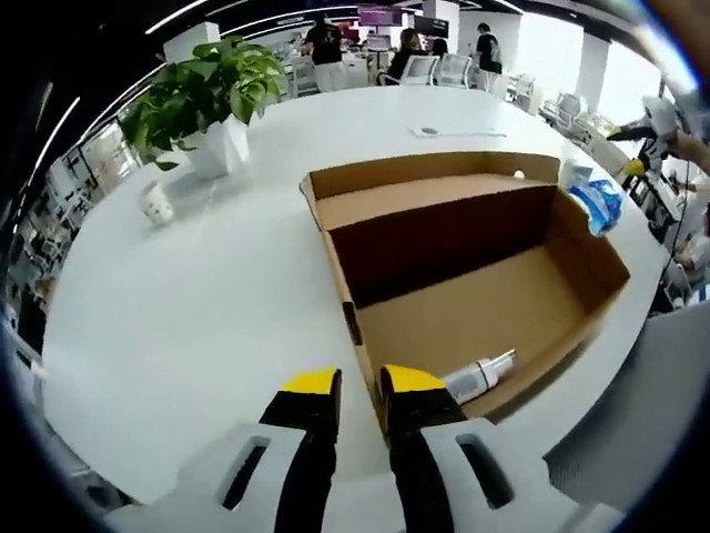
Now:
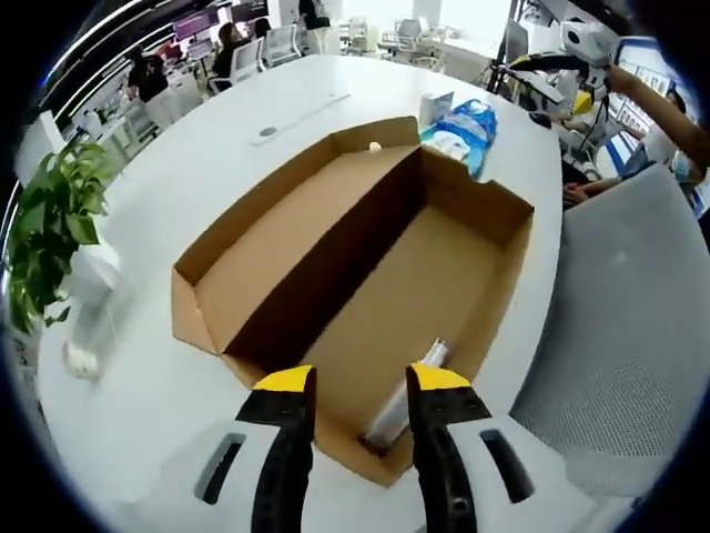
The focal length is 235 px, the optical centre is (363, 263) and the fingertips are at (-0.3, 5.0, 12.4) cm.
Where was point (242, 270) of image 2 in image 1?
[365, 203]
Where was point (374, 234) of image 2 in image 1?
[490, 239]
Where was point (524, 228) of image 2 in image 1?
[614, 294]
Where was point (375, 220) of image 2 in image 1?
[498, 224]
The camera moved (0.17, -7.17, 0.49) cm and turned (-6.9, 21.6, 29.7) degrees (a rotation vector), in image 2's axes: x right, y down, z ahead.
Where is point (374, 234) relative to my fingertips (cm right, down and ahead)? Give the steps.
Same point in image 1: (490, 239)
Lens distortion: too large to triangulate
Estimated depth ≈ 25.6 cm
Right of the camera = (x - centre x) · depth / focal length = (374 - 363) · 25.6 / 235 = 1.2 cm
Down from the camera = (y - centre y) · depth / focal length = (234 - 263) · 25.6 / 235 = -3.2 cm
Offset = (right, down, depth) - fingertips = (1.2, -3.2, 25.6) - (-0.3, 5.0, 12.4) = (1.5, -8.2, 13.2) cm
Would closing now pinch that exact spot? no
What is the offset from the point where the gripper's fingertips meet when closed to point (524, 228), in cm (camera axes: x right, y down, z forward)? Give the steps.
Same point in image 1: (614, 294)
Lens distortion: too large to triangulate
Estimated depth ≈ 21.5 cm
Right of the camera ≈ 18.0 cm
Down from the camera ≈ -4.0 cm
Offset = (right, down, depth) - fingertips = (18.0, -4.0, 21.5) - (-0.3, 5.0, 12.4) = (18.3, -9.0, 9.1) cm
Would closing now pinch that exact spot? no
